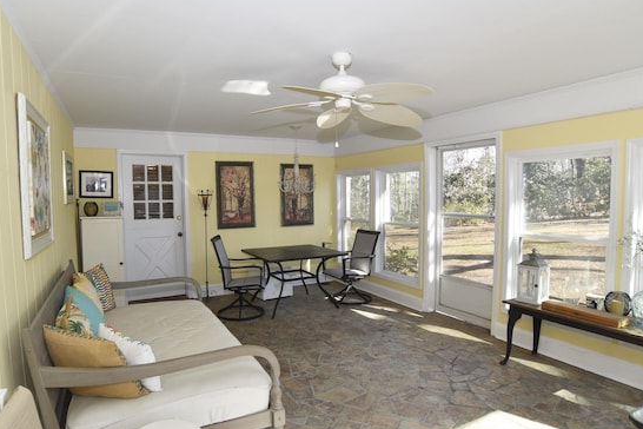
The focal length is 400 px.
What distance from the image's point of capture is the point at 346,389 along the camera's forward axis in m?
3.08

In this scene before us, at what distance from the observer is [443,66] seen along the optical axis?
2.94m

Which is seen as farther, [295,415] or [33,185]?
[295,415]

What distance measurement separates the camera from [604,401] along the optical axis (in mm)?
2887

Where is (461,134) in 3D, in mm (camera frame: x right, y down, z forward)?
(1581, -900, 4534)

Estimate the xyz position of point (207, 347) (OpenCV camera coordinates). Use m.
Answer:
(-0.76, 0.89, 2.62)

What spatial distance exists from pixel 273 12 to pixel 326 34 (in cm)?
39

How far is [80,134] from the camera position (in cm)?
525

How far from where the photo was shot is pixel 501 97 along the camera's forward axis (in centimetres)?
387

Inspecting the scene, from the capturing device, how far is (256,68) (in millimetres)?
2897

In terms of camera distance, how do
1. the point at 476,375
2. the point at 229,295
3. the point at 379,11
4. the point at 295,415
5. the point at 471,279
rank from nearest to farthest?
1. the point at 379,11
2. the point at 295,415
3. the point at 476,375
4. the point at 471,279
5. the point at 229,295

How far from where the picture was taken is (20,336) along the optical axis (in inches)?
73.3

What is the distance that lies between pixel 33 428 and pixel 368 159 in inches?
211

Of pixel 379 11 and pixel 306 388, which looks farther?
pixel 306 388

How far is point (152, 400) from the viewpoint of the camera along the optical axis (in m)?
2.00

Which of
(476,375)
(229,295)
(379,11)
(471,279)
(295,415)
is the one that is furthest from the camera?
(229,295)

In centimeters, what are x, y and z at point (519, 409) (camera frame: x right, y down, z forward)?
(139, 137, 277)

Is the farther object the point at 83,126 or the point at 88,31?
the point at 83,126

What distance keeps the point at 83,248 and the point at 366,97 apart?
12.9 feet

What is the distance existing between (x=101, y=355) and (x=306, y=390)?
1650 millimetres

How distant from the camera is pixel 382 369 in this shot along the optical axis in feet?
11.2

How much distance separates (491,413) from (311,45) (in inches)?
107

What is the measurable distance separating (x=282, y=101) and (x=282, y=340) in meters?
2.43
